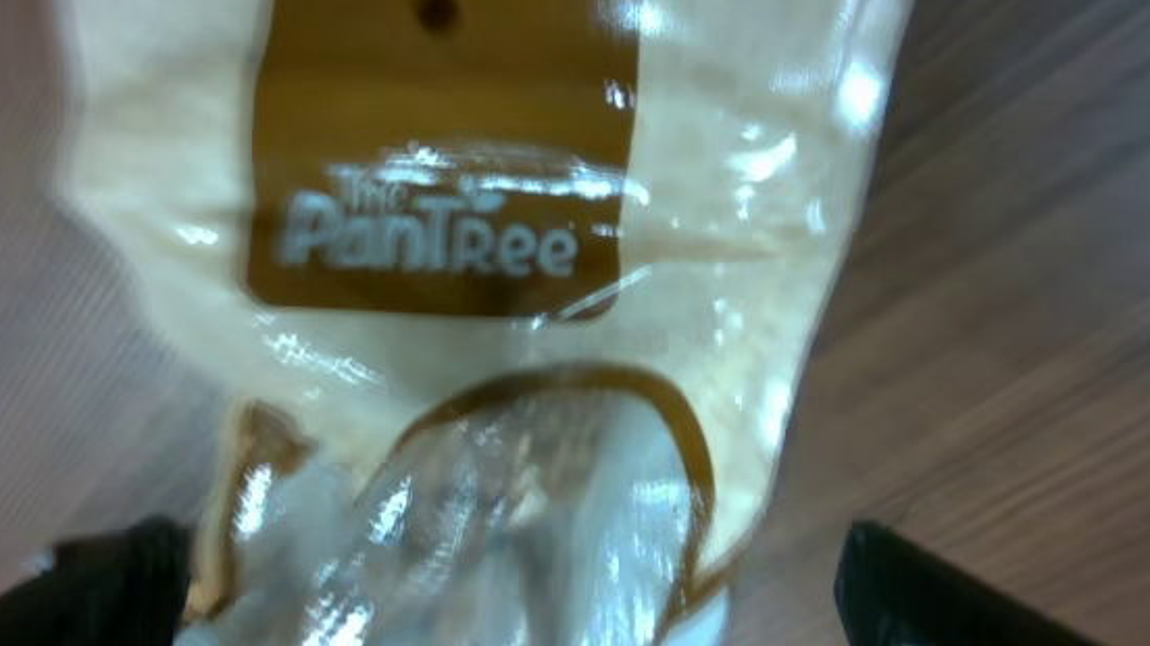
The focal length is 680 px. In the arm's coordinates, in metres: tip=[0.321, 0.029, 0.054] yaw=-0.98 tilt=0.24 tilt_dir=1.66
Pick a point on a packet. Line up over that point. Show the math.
Packet: pixel (465, 169)
Where the gripper would land: (567, 389)
Error right in the picture ≈ -0.021 m
Error up in the picture ≈ 0.046 m
Picture right, in the arm's axes = (cos(yaw), sin(yaw)) = (cos(-0.98), sin(-0.98)) = (0.557, -0.830)
Picture up, in the arm's axes = (-sin(yaw), cos(yaw)) = (0.830, 0.557)
Move = error right * picture right + error up * picture up = -0.021 * (0.557, -0.830) + 0.046 * (0.830, 0.557) = (0.026, 0.043) m
Goal = tip + move = (0.321, 0.029) + (0.026, 0.043) = (0.347, 0.072) m
Length of the move = sqrt(0.026^2 + 0.043^2) = 0.050 m
Lined up before the move (within 0.02 m)? 0.050 >= 0.02, so no
